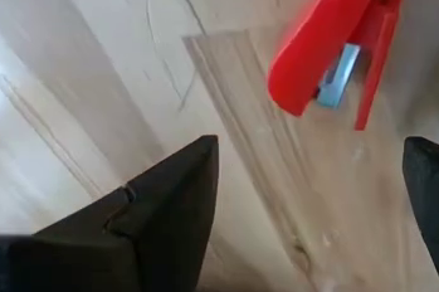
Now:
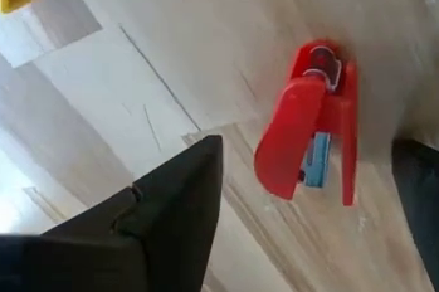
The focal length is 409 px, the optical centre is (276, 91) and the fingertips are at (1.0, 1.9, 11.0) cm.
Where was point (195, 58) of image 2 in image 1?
out of view
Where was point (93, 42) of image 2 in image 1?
out of view
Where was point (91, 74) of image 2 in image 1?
out of view
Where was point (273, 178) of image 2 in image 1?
[286, 91]
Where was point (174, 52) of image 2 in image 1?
out of view
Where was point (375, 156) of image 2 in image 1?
[392, 87]
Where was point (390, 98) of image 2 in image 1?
[430, 19]
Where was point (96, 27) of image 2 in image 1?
out of view
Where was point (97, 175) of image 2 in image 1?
[78, 69]
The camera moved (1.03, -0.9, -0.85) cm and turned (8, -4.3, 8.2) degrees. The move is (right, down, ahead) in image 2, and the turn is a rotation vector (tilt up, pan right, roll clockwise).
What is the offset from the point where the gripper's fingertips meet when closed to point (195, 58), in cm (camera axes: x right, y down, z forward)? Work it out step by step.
In image 1: out of view, so can't triangulate
Estimated depth ≈ 9.9 cm
Right of the camera = (x − centre x) × depth ÷ focal length = (195 − 276) × 9.9 ÷ 409 = -2.0 cm
Down from the camera = (y − centre y) × depth ÷ focal length = (58 − 91) × 9.9 ÷ 409 = -0.8 cm
Offset = (right, down, depth) − fingertips = (-2.0, -0.8, 9.9) − (1.0, 1.9, 11.0) = (-3.0, -2.7, -1.1) cm
Would the fingertips close on that exact spot? no
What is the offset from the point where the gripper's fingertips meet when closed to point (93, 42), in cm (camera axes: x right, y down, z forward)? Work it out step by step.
In image 1: out of view, so can't triangulate
Estimated depth ≈ 10.4 cm
Right of the camera = (x − centre x) × depth ÷ focal length = (93 − 276) × 10.4 ÷ 409 = -4.7 cm
Down from the camera = (y − centre y) × depth ÷ focal length = (42 − 91) × 10.4 ÷ 409 = -1.2 cm
Offset = (right, down, depth) − fingertips = (-4.7, -1.2, 10.4) − (1.0, 1.9, 11.0) = (-5.7, -3.1, -0.6) cm
Would the fingertips close on that exact spot? no
